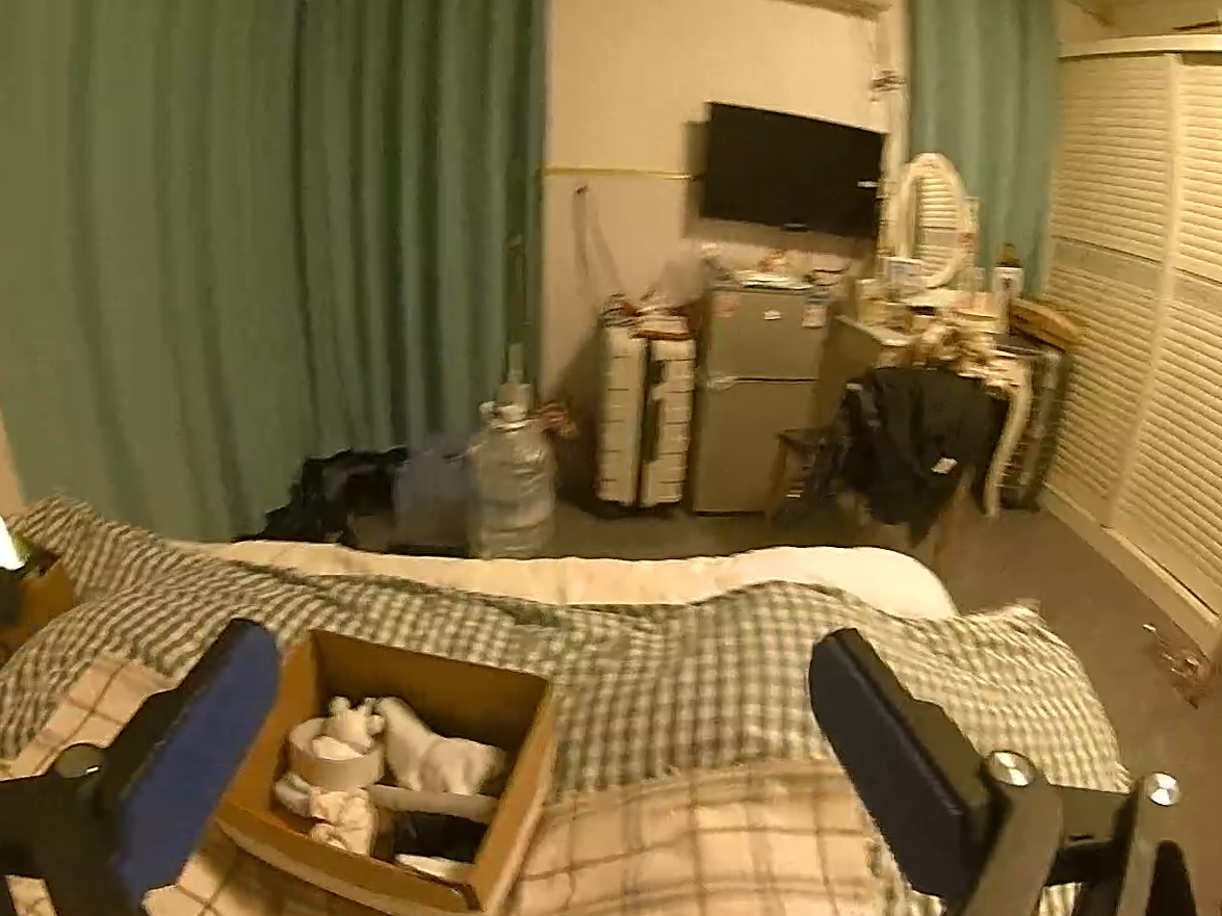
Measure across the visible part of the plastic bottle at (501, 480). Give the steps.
Real size ≈ 24.8 cm
Edges: (471, 480), (553, 480)
Size in the image = 553 - 471 = 82 px
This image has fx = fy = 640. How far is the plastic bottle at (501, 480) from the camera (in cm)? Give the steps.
Depth = focal length * real size / size in the image = 640 * 24.8 / 82 = 193.6 cm
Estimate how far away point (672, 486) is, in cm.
215.9
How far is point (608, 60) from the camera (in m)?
2.024
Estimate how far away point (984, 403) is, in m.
1.243
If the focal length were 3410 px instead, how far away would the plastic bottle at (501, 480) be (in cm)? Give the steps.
Depth = focal length * real size / size in the image = 3410 * 24.8 / 82 = 1031.3 cm
